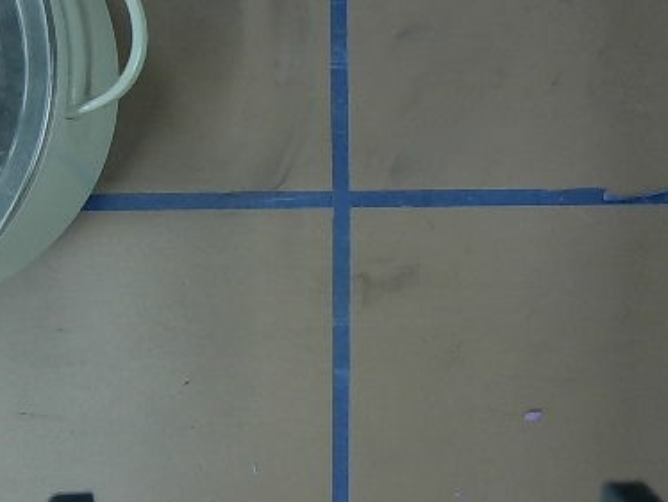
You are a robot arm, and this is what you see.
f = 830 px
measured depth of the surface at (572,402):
504 millimeters.
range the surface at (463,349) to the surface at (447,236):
68 millimeters.
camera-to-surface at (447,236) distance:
488 millimeters.
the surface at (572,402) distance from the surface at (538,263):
86 millimeters.
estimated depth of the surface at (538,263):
492 millimeters.
